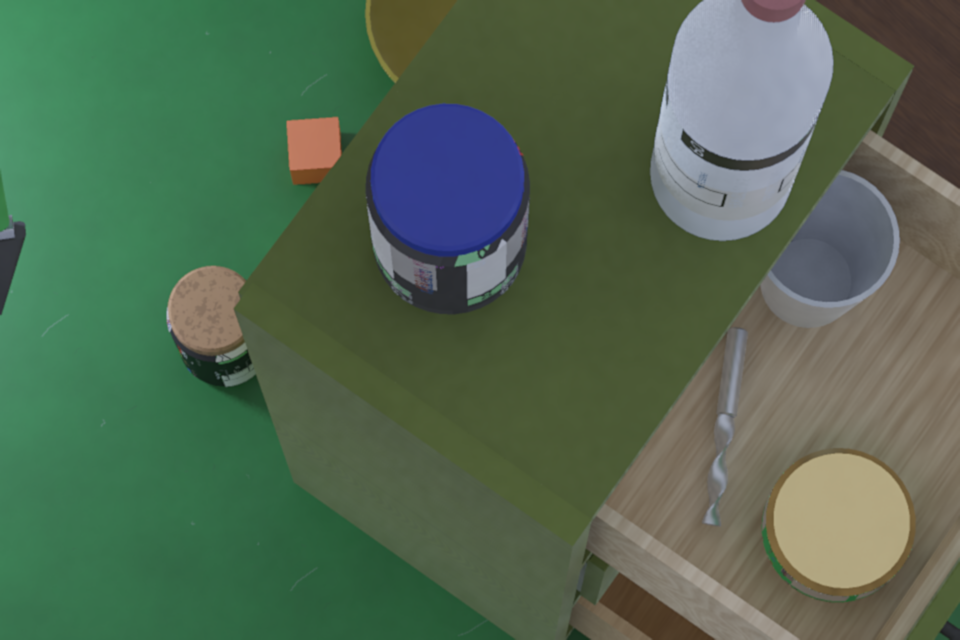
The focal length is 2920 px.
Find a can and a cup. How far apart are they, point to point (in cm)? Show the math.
Can: pixel (838, 525), depth ≈ 164.7 cm
Cup: pixel (834, 255), depth ≈ 171.6 cm
Gap across the image ≈ 15.4 cm
Depth gap = 171.6 - 164.7 = 6.9 cm
Straight-line distance = √(gap across the image² + depth gap²) = √(15.4² + 6.9²) = 16.9 cm
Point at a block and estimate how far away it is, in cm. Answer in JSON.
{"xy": [313, 148], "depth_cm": 206.4}
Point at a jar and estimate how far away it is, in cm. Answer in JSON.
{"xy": [210, 326], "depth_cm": 196.3}
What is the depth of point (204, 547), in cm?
203.5
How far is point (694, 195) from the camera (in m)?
1.489
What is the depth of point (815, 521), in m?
1.648
